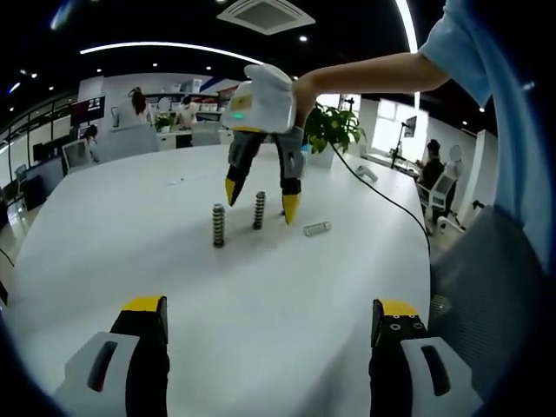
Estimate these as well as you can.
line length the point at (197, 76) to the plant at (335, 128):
238.5 in.
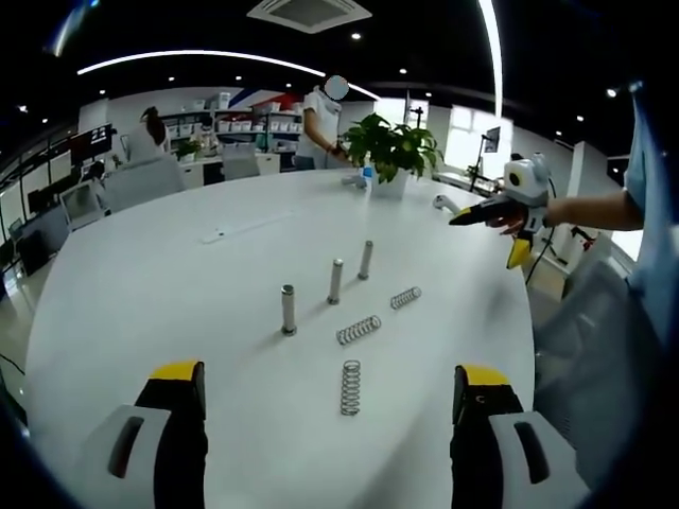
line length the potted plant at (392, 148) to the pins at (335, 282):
25.9 in.
